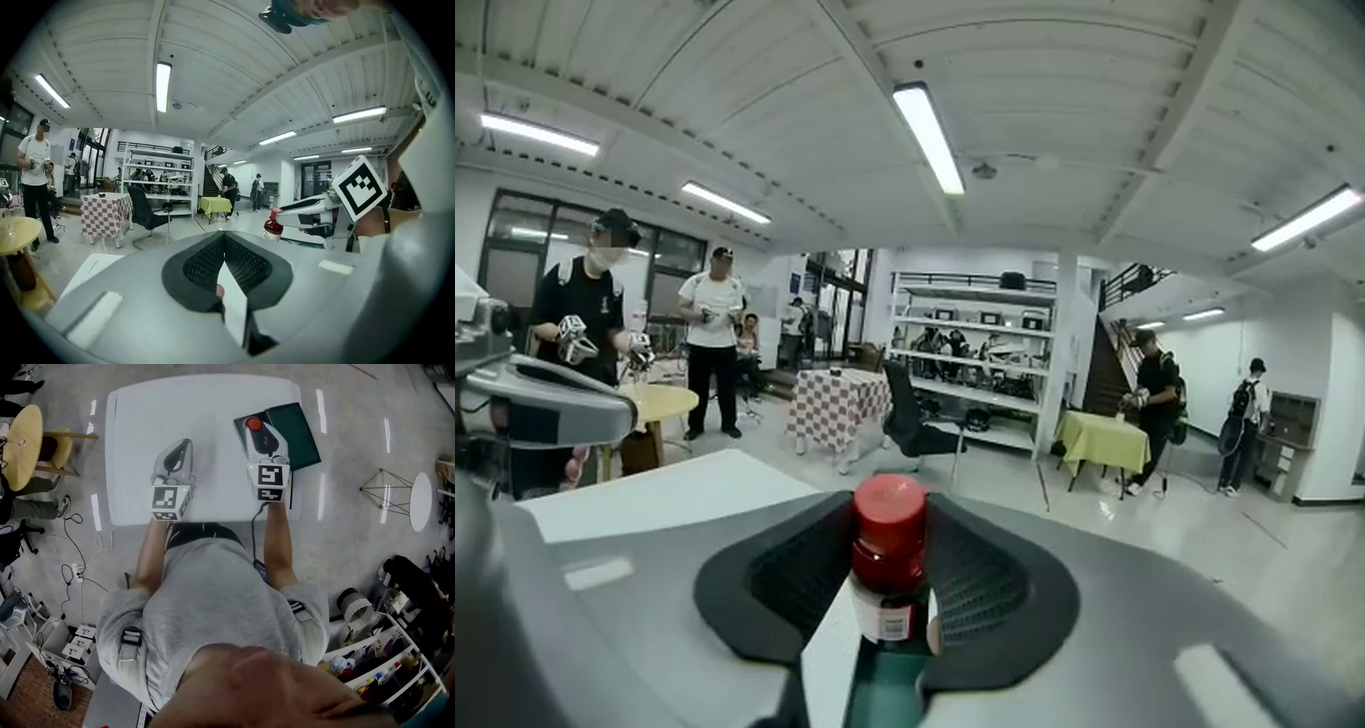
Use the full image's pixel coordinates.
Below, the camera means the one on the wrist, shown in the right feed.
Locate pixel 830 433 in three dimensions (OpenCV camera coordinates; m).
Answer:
(-0.641, 0.574, 2.054)

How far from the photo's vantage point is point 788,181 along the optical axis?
8.642 feet

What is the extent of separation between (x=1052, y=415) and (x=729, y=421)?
365.0 centimetres

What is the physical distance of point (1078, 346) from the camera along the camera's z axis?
4.644m

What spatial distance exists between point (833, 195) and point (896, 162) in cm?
111.8

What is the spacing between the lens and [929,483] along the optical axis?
6.866 ft

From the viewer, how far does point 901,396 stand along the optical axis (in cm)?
184.4

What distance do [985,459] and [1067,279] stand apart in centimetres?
246.0

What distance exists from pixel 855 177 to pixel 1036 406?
342.8cm

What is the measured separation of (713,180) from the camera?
241.9 centimetres

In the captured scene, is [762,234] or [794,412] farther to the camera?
[762,234]

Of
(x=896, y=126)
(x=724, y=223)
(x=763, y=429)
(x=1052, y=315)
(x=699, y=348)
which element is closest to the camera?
(x=896, y=126)

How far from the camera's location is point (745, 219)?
3.673 metres

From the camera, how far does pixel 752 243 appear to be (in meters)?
4.340

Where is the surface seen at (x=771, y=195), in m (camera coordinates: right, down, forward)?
(-1.666, -2.079, 2.673)

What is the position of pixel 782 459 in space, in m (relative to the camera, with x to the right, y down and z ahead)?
(-1.099, 0.836, 2.051)

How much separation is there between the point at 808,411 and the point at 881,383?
684mm

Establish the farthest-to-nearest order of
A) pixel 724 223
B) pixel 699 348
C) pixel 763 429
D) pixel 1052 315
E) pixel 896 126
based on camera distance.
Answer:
pixel 724 223 > pixel 1052 315 > pixel 763 429 > pixel 699 348 > pixel 896 126

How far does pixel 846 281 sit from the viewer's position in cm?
568.4

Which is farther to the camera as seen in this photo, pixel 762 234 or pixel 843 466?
pixel 762 234

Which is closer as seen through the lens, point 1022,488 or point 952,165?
point 952,165

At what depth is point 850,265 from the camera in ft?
18.696

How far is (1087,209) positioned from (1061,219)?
1.326ft
